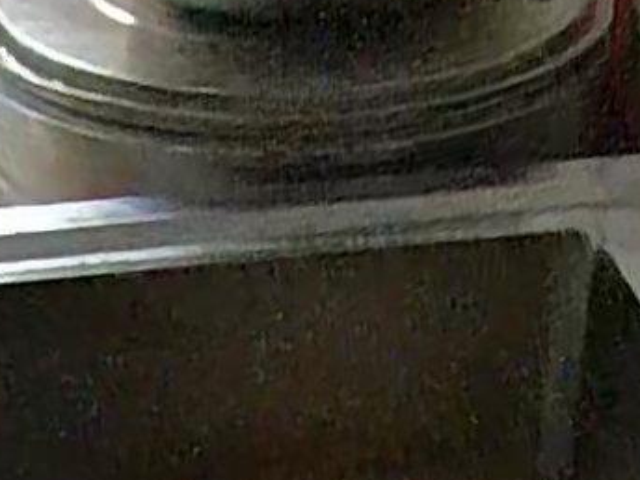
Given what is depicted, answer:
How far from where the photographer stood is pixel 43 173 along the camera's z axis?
968mm

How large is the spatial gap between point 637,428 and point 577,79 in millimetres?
308

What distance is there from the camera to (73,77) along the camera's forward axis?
2.836 ft

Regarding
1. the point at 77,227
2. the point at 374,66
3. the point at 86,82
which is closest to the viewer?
the point at 77,227

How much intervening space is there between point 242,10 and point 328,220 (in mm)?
182

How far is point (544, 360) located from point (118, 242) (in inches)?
11.27

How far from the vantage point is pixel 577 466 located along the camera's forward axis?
79.5 centimetres

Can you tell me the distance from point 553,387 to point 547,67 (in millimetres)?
282

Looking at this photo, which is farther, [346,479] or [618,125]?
[618,125]

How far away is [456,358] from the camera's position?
2.570ft

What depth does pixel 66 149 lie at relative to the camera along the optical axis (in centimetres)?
91.3

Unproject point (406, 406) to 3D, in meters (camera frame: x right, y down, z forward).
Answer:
(0.058, 0.111, 0.795)

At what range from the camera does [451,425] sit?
798 mm

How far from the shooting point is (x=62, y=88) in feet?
2.81

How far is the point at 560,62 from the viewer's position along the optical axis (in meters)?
0.94

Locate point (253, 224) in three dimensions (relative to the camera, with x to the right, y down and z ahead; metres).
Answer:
(-0.042, -0.010, 0.756)

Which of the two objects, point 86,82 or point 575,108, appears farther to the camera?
point 575,108

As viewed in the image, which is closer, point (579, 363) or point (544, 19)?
point (579, 363)

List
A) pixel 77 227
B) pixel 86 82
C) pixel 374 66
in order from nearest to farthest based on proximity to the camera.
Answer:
1. pixel 77 227
2. pixel 86 82
3. pixel 374 66

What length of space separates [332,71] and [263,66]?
2.51 inches

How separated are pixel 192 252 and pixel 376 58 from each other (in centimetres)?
27.7

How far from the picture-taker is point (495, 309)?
2.520 feet

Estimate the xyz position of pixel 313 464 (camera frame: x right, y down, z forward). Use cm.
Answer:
(-0.4, 15.1, 80.7)
